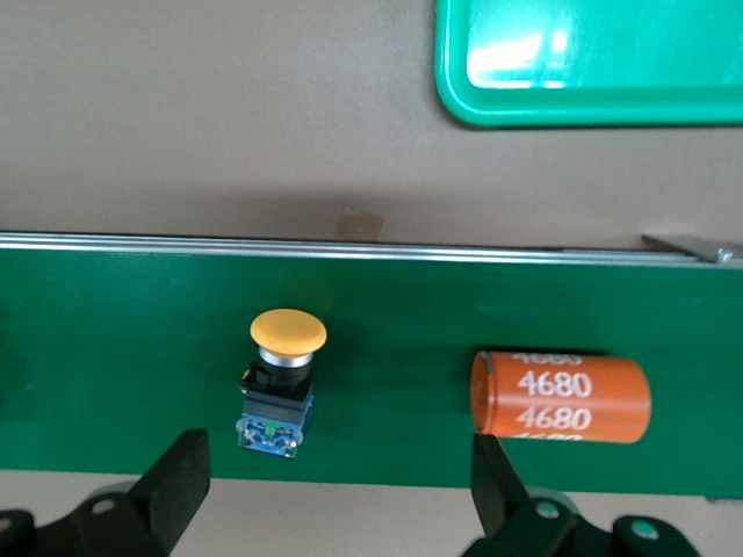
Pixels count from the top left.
- the yellow button separation from fingertips: 7.8 cm
- the green tray at (532, 63) separation from fingertips: 24.2 cm
